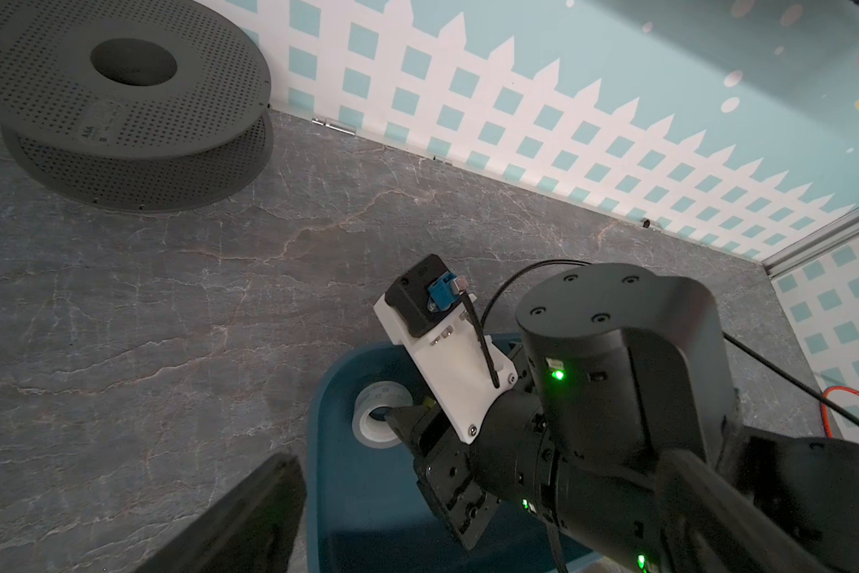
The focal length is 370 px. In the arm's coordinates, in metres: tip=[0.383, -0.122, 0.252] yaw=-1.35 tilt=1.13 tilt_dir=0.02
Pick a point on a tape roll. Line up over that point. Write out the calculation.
Tape roll: at (386, 394)
Where the gripper would land: (348, 522)
Gap right in the picture ≈ 0.014 m
Gap up in the picture ≈ 0.084 m
Picture right, in the arm's axes = (cos(yaw), sin(yaw)) = (cos(-1.35), sin(-1.35)) = (0.219, -0.976)
Picture up, in the arm's axes = (-sin(yaw), cos(yaw)) = (0.976, 0.219)
Move = gap right × picture right + gap up × picture up = 0.014 × (0.219, -0.976) + 0.084 × (0.976, 0.219) = (0.085, 0.005) m
Target = tip + move = (0.383, -0.122) + (0.085, 0.005) = (0.468, -0.117) m
Distance to move = √(0.085² + 0.005²) = 0.085 m
Lined up before the move (within 0.02 m)? 0.085 ≥ 0.02, so no
